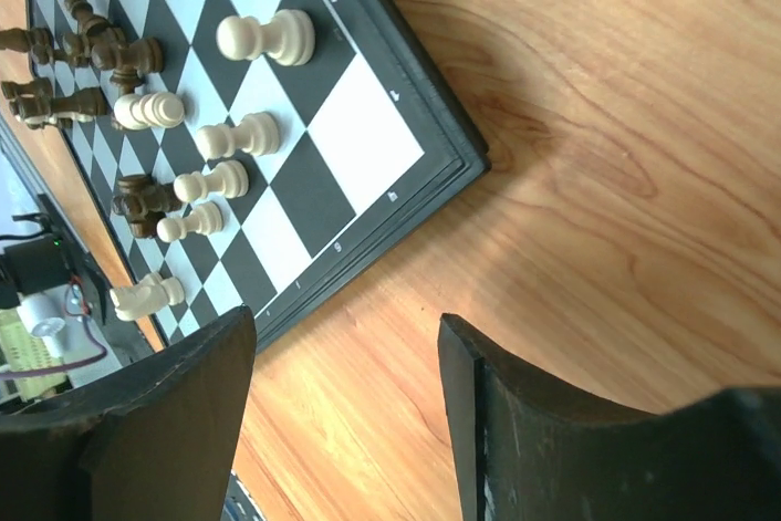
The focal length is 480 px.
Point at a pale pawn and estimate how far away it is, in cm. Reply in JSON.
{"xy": [281, 38], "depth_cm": 13.9}
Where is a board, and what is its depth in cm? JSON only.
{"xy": [379, 155], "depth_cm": 14.3}
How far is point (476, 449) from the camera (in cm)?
9.7
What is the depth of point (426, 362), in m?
0.188
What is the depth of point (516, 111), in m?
0.129
